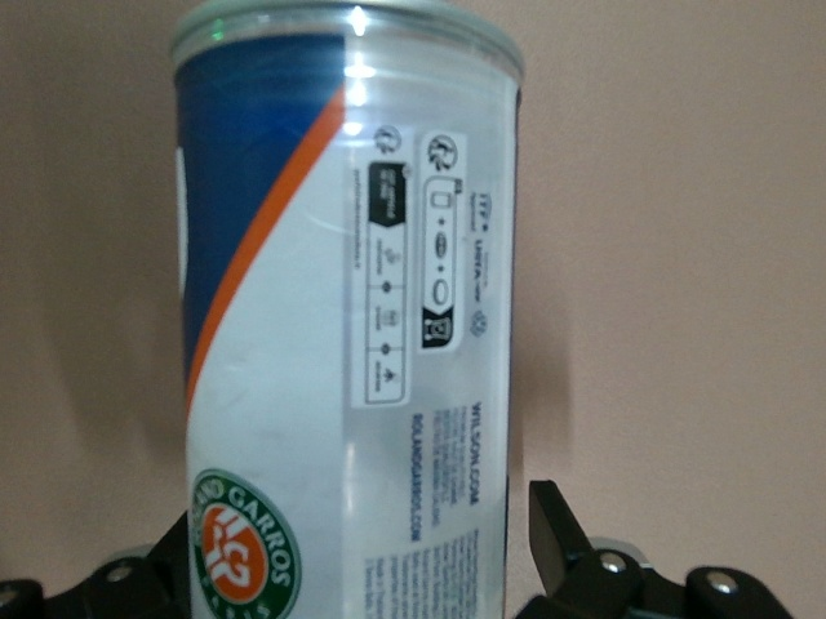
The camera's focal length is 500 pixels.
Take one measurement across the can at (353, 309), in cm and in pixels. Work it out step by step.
True span ≈ 6.3 cm
Opposite edges: (182, 309), (510, 309)
Span in the image = 510 - 182 = 328 px
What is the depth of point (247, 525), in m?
0.089
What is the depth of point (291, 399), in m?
0.086
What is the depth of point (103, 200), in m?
0.148
